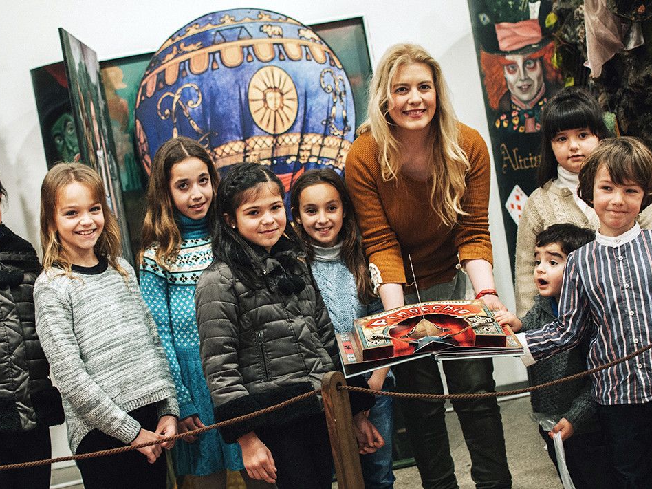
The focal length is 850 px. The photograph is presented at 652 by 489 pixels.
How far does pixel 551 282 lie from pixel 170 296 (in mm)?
1423

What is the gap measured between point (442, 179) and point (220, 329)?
1.06 m

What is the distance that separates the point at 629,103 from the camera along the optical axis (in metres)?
3.73

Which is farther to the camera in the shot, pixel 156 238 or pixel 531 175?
pixel 531 175

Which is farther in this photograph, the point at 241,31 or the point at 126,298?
the point at 241,31

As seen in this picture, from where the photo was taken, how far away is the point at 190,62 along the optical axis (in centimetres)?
404

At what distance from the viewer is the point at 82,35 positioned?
4.54m

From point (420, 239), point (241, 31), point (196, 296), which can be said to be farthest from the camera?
point (241, 31)

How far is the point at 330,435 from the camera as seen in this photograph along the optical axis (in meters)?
2.49

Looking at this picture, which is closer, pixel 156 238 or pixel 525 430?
pixel 156 238

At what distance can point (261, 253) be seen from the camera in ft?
9.57

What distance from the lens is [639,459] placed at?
283 centimetres

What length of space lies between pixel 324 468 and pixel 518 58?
2.65 m

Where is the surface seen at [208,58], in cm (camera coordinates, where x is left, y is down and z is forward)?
(57, -89, 405)

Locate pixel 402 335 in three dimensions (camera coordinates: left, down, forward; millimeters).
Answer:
(-242, 287, 2693)

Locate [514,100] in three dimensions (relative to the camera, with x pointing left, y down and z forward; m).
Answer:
(-1.01, -0.78, 4.60)

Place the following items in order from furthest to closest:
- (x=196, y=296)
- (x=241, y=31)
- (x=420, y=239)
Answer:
(x=241, y=31), (x=420, y=239), (x=196, y=296)

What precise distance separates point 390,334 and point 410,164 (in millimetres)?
833

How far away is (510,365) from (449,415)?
453 millimetres

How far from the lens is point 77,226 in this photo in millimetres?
2964

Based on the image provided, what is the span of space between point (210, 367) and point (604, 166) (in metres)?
1.45

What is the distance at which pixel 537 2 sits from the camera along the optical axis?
179 inches

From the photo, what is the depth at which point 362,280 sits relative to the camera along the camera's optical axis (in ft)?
10.6
